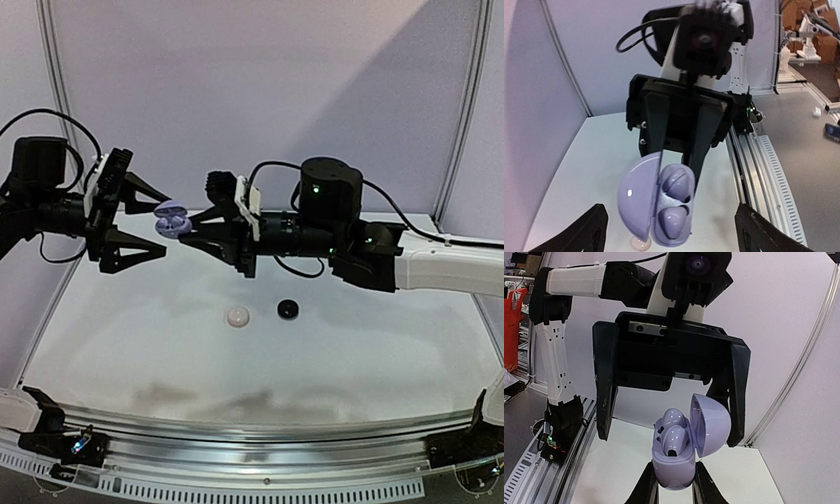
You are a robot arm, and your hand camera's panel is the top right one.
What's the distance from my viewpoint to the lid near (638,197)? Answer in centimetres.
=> It's 7.6 centimetres away.
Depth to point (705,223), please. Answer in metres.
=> Close to 0.411 metres.
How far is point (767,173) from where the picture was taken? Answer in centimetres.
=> It's about 48.3 centimetres away.
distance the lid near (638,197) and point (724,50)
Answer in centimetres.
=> Approximately 9.8 centimetres.
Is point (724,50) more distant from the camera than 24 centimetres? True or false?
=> False
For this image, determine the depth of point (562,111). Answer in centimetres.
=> Maybe 76.1 centimetres.
